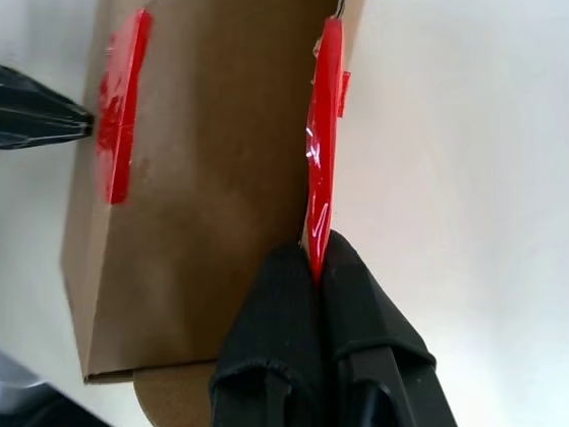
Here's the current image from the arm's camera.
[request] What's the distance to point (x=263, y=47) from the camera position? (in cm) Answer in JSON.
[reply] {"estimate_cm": 10.2}
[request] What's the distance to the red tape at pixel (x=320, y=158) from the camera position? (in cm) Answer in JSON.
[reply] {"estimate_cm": 7.7}
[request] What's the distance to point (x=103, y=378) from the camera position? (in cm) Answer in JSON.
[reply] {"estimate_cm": 10.2}
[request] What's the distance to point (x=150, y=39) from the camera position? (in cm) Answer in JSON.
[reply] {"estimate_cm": 9.5}
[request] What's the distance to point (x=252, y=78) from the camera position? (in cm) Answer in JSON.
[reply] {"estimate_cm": 10.3}
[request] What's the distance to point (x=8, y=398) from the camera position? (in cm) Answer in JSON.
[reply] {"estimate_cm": 37.7}
